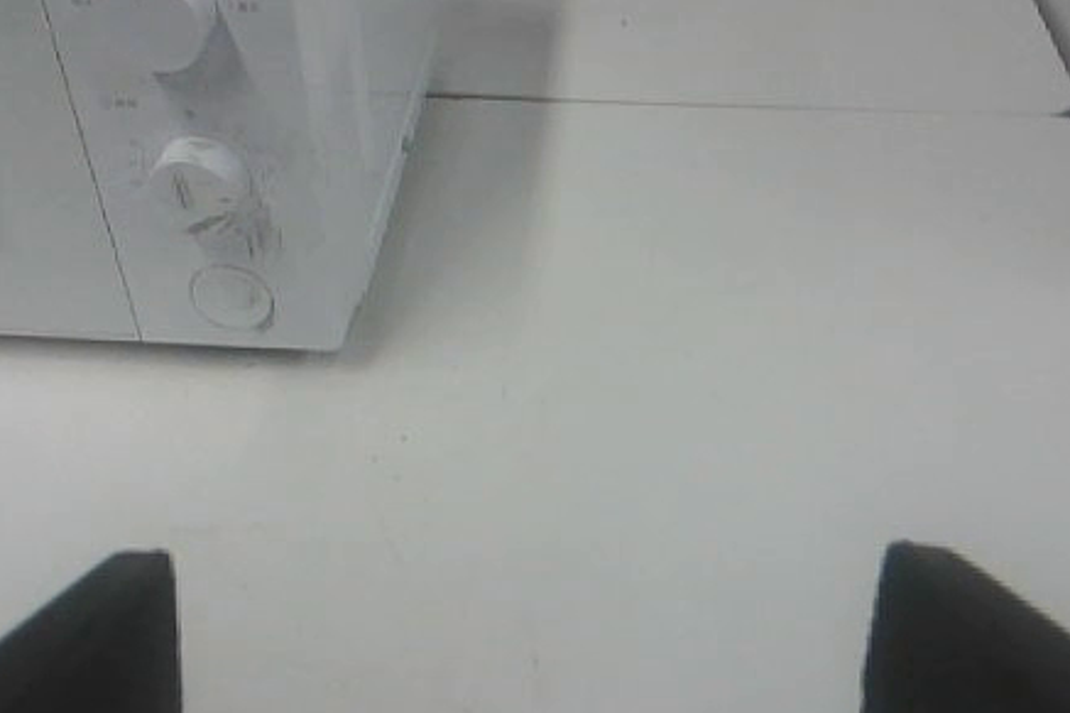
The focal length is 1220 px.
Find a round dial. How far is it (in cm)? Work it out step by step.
Pixel: (197, 180)
Opposite edges: (167, 149), (229, 211)
Apparent size = sqrt((229 - 167)^2 + (211 - 149)^2) = 88 px
True size: about 3.2 cm
Depth = focal length * true size / apparent size = 1220 * 3.2 / 88 = 44.4 cm
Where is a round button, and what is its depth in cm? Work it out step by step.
Pixel: (231, 297)
Opposite edges: (192, 297), (273, 297)
Apparent size = 273 - 192 = 81 px
True size: about 3.6 cm
Depth = focal length * true size / apparent size = 1220 * 3.6 / 81 = 54.2 cm
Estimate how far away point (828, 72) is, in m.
0.75
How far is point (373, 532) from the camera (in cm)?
48.9
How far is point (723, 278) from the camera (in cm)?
60.5
